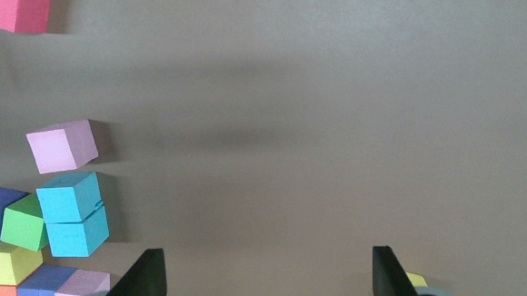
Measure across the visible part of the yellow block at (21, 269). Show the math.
True size ≈ 5.6 cm
Edge pixels: (21, 248), (21, 281)
Size in pixels = 281 - 248 = 33 px
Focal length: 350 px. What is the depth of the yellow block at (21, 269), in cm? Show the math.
Distance from the camera = focal length × true size / size in pixels = 350 × 5.6 / 33 = 59.4 cm
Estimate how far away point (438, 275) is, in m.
0.606
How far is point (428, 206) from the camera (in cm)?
57.4
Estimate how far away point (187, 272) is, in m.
0.624
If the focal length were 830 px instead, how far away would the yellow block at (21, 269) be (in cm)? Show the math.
Distance from the camera = focal length × true size / size in pixels = 830 × 5.6 / 33 = 140.8 cm
